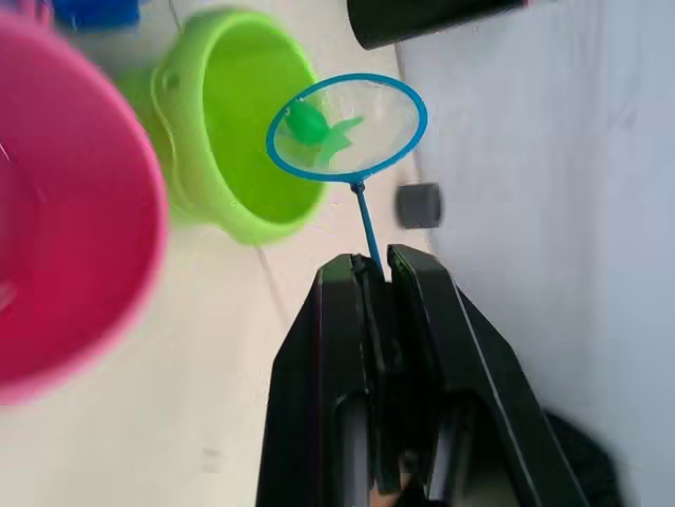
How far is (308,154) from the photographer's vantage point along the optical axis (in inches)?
7.58

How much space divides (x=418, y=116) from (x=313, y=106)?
0.052m

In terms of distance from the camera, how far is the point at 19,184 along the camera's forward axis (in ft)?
0.576

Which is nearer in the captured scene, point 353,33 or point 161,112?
point 161,112

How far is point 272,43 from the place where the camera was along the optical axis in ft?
0.725

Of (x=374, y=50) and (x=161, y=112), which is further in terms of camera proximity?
(x=374, y=50)

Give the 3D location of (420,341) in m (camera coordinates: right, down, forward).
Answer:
(0.012, 0.014, 0.062)

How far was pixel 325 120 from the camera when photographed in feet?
0.661

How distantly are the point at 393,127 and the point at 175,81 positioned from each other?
3.92 inches

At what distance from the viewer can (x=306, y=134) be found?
199mm

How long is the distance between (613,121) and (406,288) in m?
0.623

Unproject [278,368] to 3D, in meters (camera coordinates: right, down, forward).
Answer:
(-0.009, 0.018, 0.063)

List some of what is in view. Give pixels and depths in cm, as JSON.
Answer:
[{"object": "green fish", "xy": [308, 124], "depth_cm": 20.2}]

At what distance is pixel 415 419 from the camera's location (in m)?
0.063

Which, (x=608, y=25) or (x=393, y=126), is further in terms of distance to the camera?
(x=608, y=25)

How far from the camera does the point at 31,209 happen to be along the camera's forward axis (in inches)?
7.11

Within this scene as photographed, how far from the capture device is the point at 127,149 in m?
0.161
